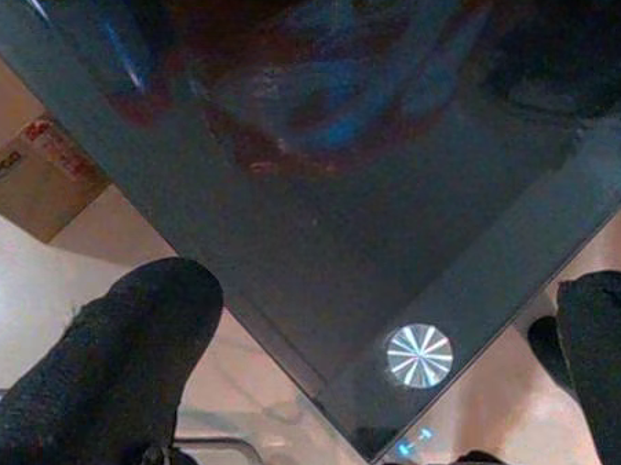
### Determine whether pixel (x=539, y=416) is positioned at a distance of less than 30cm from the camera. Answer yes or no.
No

